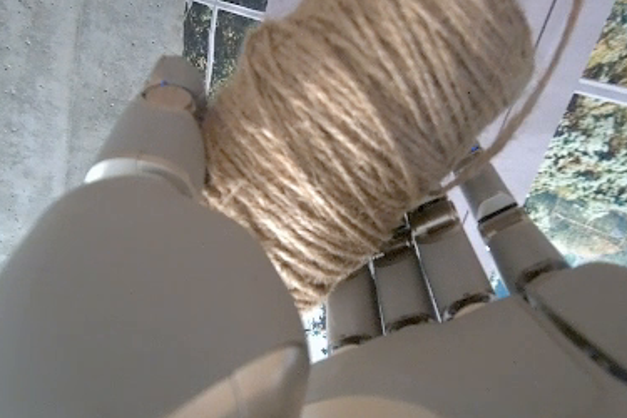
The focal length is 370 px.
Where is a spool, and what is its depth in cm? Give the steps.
Position in the image: (368, 87)
Edge pixels: (274, 18), (445, 173)
Span in pixels = √((445 - 274)² + (173 - 18)²) = 231 px
True span ≈ 5.7 cm
Distance = focal length × true span / span in pixels = 370 × 5.7 / 231 = 9.1 cm
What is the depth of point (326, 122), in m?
0.09
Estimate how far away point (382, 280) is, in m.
0.12
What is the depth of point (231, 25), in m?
0.66
